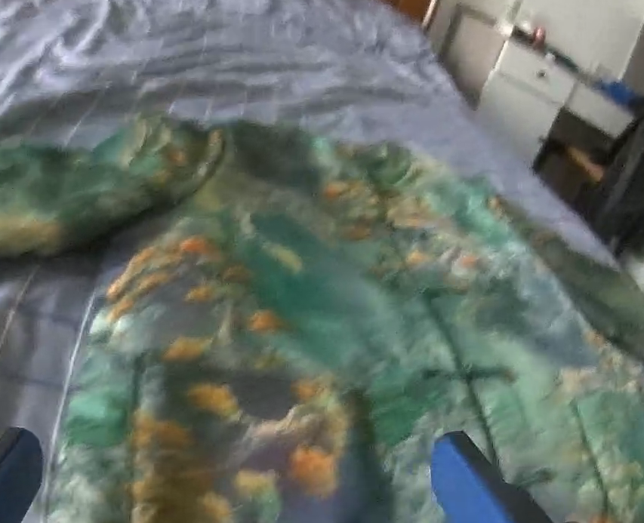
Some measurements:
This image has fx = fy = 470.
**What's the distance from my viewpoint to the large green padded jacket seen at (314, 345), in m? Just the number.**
0.293

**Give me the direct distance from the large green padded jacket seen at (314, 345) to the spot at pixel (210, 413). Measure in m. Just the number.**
0.085

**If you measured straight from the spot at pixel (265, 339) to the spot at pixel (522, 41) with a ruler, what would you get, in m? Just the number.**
2.066

